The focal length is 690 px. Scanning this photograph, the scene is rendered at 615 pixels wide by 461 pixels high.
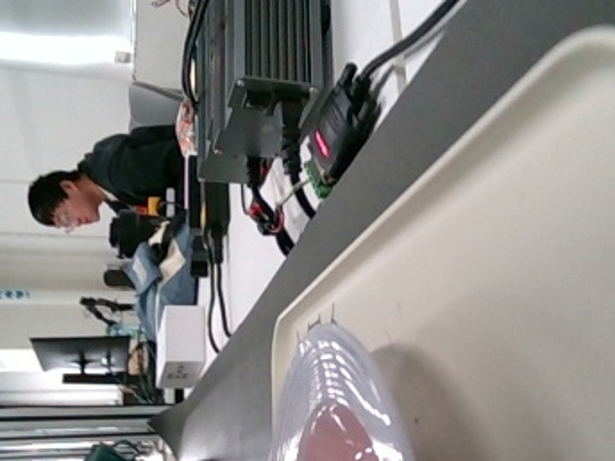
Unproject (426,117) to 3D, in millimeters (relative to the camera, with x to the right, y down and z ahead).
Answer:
(46, -44, 272)

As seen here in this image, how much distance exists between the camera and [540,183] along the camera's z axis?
0.622ft

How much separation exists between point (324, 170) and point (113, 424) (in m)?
1.152

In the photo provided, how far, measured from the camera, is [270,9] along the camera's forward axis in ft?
1.533

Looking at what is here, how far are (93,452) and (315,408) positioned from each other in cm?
86.5

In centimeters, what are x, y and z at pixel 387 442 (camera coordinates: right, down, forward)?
(2.6, 7.0, 22.4)

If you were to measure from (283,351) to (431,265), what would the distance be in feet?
0.808

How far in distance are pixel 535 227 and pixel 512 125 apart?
0.101 feet

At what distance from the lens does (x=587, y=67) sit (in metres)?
0.167

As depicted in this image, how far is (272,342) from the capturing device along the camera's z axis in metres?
0.491

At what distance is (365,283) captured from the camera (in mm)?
326

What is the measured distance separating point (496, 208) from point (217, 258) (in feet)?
2.379

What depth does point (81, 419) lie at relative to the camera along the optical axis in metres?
1.363

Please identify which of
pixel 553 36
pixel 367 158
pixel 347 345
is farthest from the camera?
pixel 367 158

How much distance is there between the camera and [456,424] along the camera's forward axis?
229mm

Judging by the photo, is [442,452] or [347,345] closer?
[442,452]

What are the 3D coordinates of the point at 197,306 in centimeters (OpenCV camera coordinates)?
(-17.8, 12.4, 111.9)

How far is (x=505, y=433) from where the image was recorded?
199 millimetres

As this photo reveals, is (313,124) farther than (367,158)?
Yes

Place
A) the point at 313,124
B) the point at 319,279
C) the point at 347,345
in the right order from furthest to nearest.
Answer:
the point at 313,124
the point at 319,279
the point at 347,345

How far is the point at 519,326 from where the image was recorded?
195 millimetres

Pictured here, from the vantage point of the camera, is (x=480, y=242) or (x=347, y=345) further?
(x=347, y=345)

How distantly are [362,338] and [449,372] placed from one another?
0.302 feet
